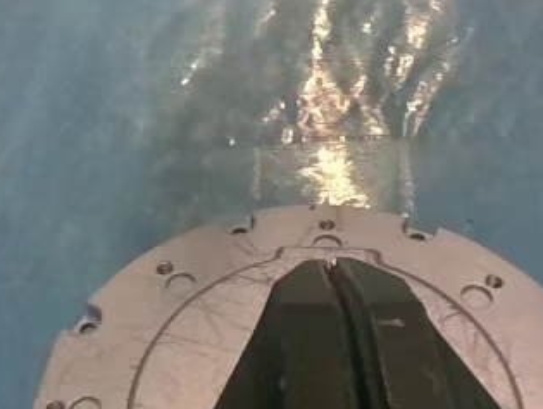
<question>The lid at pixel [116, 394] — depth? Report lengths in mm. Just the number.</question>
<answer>135</answer>
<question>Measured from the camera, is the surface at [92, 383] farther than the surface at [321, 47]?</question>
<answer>no</answer>
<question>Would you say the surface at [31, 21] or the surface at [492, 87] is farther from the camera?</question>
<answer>surface at [31, 21]</answer>
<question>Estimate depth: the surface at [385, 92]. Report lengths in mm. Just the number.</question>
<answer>221</answer>
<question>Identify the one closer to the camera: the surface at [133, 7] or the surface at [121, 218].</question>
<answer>surface at [121, 218]</answer>
